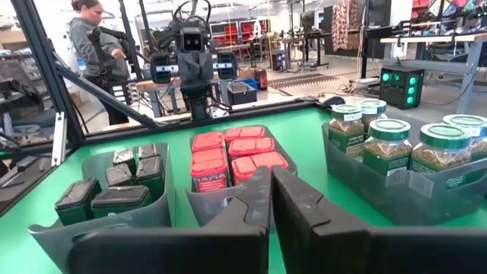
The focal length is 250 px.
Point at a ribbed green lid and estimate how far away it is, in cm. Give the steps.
Location: (347, 113)
Opposite edges: (332, 112), (361, 112)
Size in pixels = 361 - 332 = 29 px
Physical size ≈ 4.6 cm
Depth = focal length * physical size / size in pixels = 250 * 4.6 / 29 = 39.7 cm
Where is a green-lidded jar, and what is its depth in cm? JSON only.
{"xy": [388, 148], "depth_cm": 32.4}
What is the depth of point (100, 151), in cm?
71.4
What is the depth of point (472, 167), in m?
0.299
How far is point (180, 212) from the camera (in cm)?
40.2
